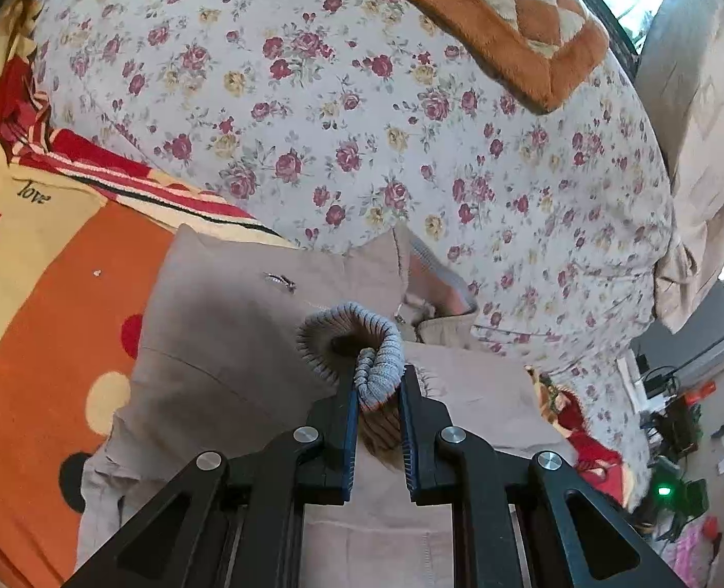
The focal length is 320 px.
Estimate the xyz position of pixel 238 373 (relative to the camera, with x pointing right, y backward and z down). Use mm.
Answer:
(-73, -173, 46)

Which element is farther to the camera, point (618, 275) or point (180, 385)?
point (618, 275)

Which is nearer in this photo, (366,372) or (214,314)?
(366,372)

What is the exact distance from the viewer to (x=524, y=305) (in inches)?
16.42

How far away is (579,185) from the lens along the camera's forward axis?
375 millimetres

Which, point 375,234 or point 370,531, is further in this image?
point 375,234

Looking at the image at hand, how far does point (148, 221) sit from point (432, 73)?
0.318 m

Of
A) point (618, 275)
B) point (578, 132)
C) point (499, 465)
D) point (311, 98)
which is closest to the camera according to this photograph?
point (499, 465)

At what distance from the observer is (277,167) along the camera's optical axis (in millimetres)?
275

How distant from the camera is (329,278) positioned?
0.292 m

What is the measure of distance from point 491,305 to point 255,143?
34.3cm

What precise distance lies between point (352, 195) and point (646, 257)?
0.634 meters

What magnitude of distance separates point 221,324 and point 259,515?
0.499 ft

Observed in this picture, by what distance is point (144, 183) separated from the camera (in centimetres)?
23.6

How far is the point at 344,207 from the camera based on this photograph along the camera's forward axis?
0.304 meters

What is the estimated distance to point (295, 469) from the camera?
0.066 m

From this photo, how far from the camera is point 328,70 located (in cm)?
25.5

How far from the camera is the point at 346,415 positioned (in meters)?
0.089

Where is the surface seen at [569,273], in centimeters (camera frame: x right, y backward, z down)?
(34.6, -44.6, -3.7)

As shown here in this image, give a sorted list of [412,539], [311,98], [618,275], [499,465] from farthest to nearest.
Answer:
[618,275] → [311,98] → [412,539] → [499,465]

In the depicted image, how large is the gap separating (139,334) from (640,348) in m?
1.098

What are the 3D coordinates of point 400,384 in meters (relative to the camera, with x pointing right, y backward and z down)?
(0.013, -0.106, 0.031)

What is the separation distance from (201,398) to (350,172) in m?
0.239
